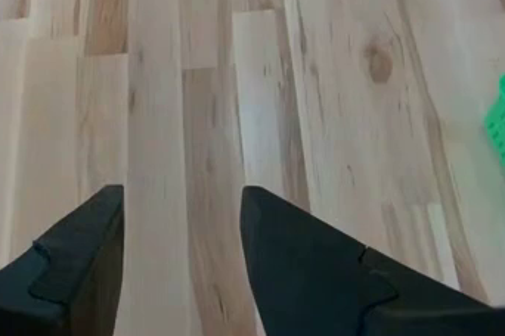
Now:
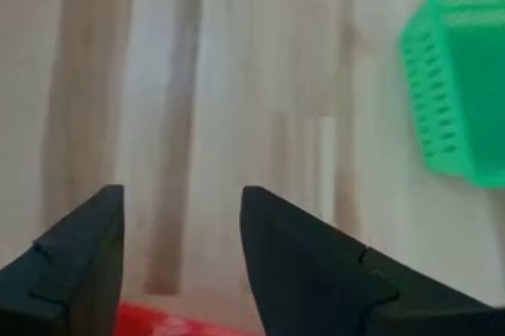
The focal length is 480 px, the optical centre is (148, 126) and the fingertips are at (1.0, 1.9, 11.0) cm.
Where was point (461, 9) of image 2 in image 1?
out of view
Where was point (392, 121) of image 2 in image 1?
[497, 201]
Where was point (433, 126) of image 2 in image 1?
out of view
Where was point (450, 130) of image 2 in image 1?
out of view
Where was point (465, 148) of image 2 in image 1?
out of view
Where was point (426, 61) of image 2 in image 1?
out of view
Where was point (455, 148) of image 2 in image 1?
out of view
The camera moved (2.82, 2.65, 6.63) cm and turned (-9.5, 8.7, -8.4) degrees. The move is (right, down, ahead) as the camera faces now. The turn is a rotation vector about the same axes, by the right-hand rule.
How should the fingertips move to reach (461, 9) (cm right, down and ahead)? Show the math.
Match in image 1: out of view, so can't triangulate
Estimated depth ≈ 28.3 cm
Right of the camera ≈ 18.7 cm
Down from the camera ≈ -7.0 cm
Offset = (right, down, depth) - fingertips = (18.7, -7.0, 28.3) - (1.0, 1.9, 11.0) = (17.7, -8.9, 17.3) cm
Between the fingers? no
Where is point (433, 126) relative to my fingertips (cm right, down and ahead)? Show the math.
Match in image 1: out of view, so can't triangulate
Estimated depth ≈ 26.9 cm
Right of the camera ≈ 16.2 cm
Down from the camera ≈ 0.0 cm
Offset = (right, down, depth) - fingertips = (16.2, 0.0, 26.9) - (1.0, 1.9, 11.0) = (15.2, -1.9, 15.9) cm
Between the fingers? no
